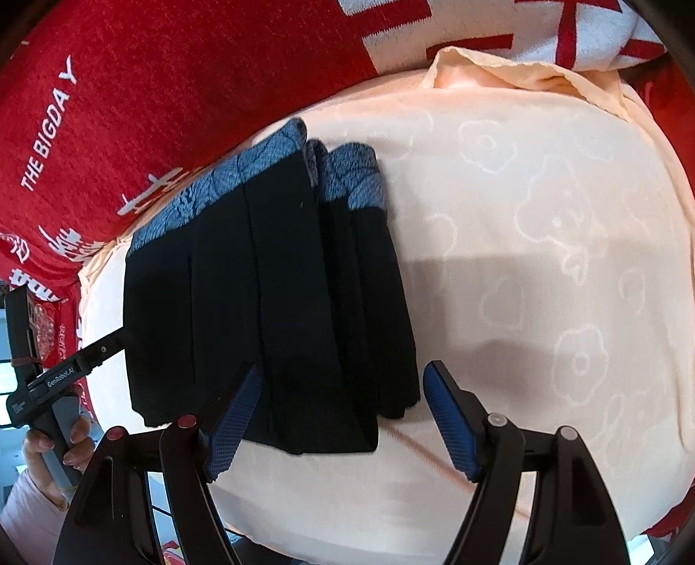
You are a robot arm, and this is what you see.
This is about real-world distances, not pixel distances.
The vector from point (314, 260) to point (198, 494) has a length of 10.9 centimetres.
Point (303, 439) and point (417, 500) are 10.3 centimetres apart.
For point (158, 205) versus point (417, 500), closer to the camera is point (417, 500).
